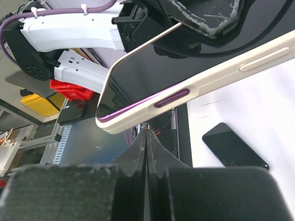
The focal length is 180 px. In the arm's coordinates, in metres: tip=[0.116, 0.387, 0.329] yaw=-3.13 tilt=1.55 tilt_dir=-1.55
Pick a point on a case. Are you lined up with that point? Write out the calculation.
Case: at (221, 76)
Spot straight below the gripper: (146, 133)
Offset right in the picture ≈ 0.064 m
Offset up in the picture ≈ -0.019 m (measured in the arm's xy plane; from this camera angle, the point appears above the landing spot)
Picture right, in the arm's axes = (cos(yaw), sin(yaw)) = (cos(-3.13), sin(-3.13)) = (-1.000, -0.012)
Picture up, in the arm's axes = (-sin(yaw), cos(yaw)) = (0.012, -1.000)
Move = offset right × picture right + offset up × picture up = 0.064 × (-1.000, -0.012) + (-0.019) × (0.012, -1.000) = (-0.064, 0.018) m
Goal = tip + move = (0.116, 0.387) + (-0.064, 0.018) = (0.052, 0.405) m
Distance to move = √((-0.064)² + 0.018²) = 0.066 m
Lined up (within 0.02 m)? 0.066 ≥ 0.02, so no
